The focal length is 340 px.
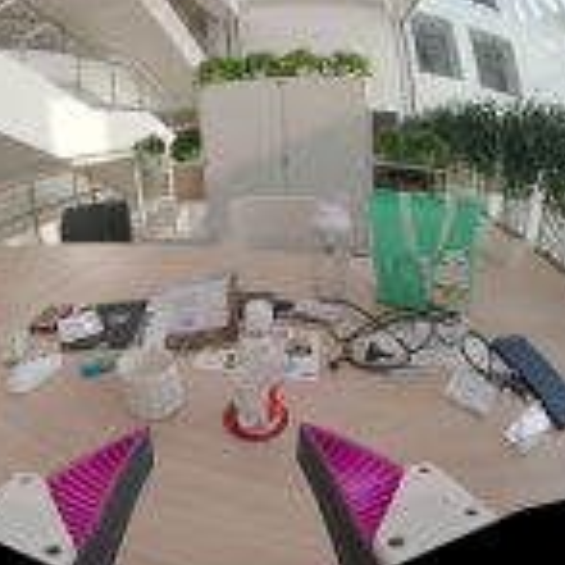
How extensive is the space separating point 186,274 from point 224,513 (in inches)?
27.99

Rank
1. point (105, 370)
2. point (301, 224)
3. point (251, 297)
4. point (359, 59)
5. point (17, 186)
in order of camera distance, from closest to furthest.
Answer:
1. point (105, 370)
2. point (251, 297)
3. point (301, 224)
4. point (359, 59)
5. point (17, 186)

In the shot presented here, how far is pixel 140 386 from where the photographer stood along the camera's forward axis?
39.1 cm

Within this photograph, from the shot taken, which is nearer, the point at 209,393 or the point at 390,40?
the point at 209,393

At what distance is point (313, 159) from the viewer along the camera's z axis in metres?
2.823

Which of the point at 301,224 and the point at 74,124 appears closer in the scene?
the point at 301,224

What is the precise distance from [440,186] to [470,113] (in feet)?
5.547

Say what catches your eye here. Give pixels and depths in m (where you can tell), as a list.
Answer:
- red coaster (255,436): 0.405 m
- wooden table (217,509): 0.298 m
- green bag (424,244): 0.666 m
- small clear water bottle (259,367)
- small clear cup (151,378)

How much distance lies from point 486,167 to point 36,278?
457.9 centimetres

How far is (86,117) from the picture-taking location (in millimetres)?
3826

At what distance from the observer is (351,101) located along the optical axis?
258.1cm

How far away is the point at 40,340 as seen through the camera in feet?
1.889

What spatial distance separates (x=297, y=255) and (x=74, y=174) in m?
4.497

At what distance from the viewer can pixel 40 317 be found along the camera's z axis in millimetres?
640

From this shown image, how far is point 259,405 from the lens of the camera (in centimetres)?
38.8

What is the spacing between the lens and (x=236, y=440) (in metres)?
0.397

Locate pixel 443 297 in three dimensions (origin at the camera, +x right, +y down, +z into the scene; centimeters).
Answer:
(36.1, 2.8, 68.2)

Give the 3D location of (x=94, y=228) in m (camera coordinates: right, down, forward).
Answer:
(-0.982, -0.302, 1.565)
